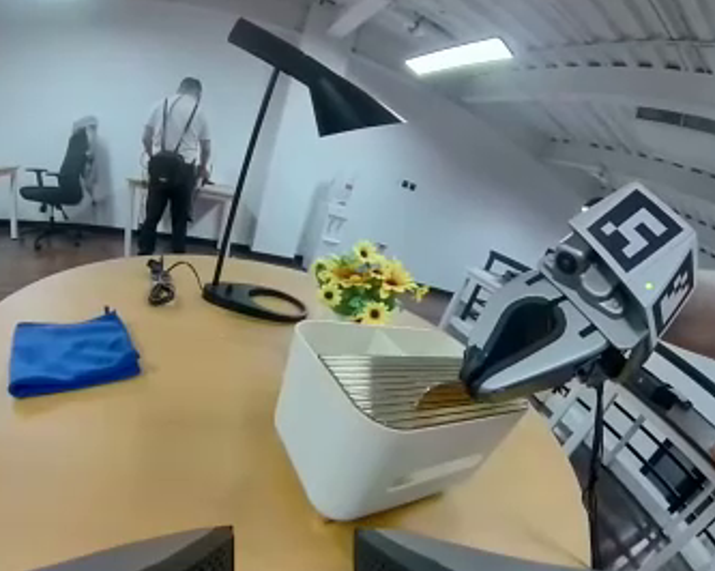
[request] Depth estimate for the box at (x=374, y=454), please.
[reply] Roughly 18.7 cm
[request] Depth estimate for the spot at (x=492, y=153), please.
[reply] Roughly 435.1 cm
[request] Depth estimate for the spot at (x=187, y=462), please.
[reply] Roughly 22.4 cm
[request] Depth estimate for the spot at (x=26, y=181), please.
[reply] Roughly 235.7 cm
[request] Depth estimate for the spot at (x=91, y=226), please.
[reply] Roughly 287.3 cm
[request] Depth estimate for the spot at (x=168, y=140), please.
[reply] Roughly 255.7 cm
